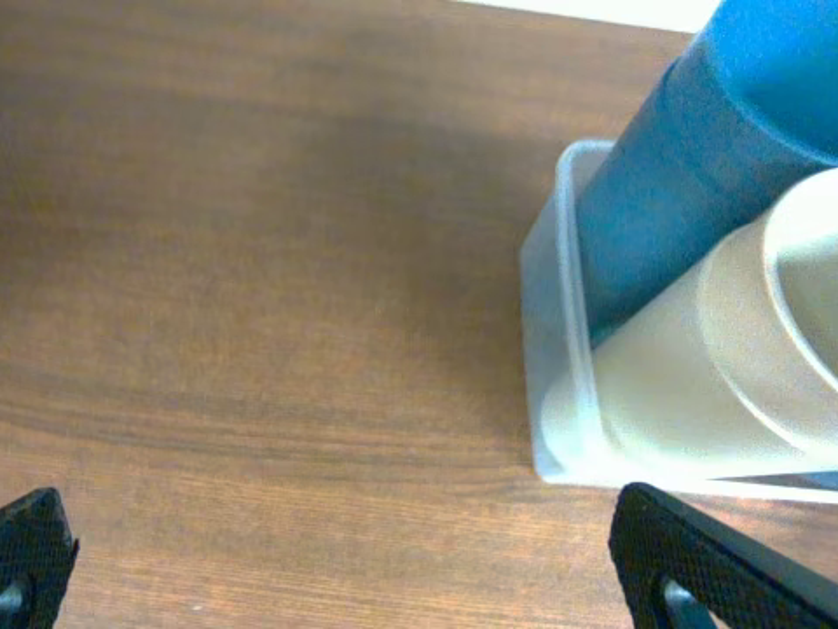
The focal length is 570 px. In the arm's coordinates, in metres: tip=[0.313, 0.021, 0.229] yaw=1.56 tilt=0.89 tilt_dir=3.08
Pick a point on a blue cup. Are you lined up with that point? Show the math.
Blue cup: at (774, 105)
Where the gripper would land, going straight down: (316, 558)
Gap right in the picture ≈ 0.201 m
Gap up in the picture ≈ 0.188 m
Picture right, in the arm's axes = (cos(yaw), sin(yaw)) = (cos(1.56), sin(1.56)) = (0.011, 1.000)
Picture up, in the arm's axes = (-sin(yaw), cos(yaw)) = (-1.000, 0.011)
Move = gap right × picture right + gap up × picture up = 0.201 × (0.011, 1.000) + 0.188 × (-1.000, 0.011) = (-0.186, 0.203) m
New position = tip + move = (0.313, 0.021) + (-0.186, 0.203) = (0.127, 0.224) m
Length of the move = √((-0.186)² + 0.203²) = 0.275 m
Lined up (within 0.02 m)? 0.275 ≥ 0.02, so no
